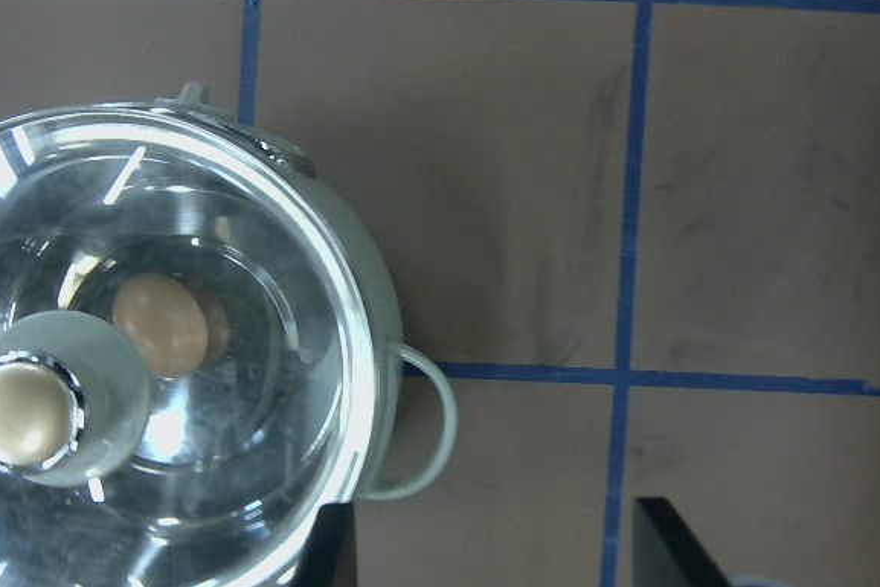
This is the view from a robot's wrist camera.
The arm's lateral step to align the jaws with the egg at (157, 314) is 0.156 m to the left.
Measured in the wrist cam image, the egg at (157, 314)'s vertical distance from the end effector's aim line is 0.018 m up.
